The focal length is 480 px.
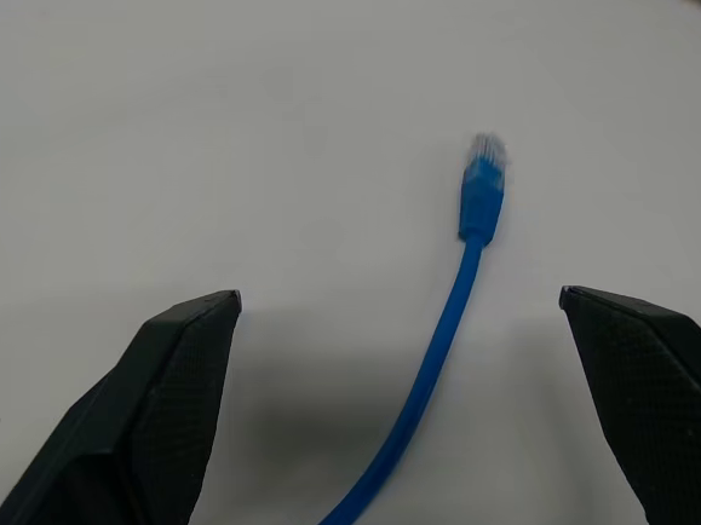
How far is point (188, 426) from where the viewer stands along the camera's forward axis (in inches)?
2.87

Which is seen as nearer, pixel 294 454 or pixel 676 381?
pixel 676 381

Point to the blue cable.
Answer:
[438,340]

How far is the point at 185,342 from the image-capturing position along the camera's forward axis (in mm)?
73

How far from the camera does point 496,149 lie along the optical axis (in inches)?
6.45

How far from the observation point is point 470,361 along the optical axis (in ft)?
0.406

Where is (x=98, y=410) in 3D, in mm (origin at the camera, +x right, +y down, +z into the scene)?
(-32, 19, 61)

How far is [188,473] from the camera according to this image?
0.239 feet

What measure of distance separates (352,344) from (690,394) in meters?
0.074

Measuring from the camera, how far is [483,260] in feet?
0.468

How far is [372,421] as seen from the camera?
0.361 ft

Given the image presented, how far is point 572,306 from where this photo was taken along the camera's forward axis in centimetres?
10.0

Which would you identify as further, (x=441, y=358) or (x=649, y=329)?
(x=441, y=358)

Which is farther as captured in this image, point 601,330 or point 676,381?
point 601,330

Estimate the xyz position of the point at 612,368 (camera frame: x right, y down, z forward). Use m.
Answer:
(0.046, 0.019, 0.083)

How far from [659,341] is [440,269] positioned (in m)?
0.071

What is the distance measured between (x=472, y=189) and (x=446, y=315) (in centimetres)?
4.2

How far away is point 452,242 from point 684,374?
8.4 centimetres
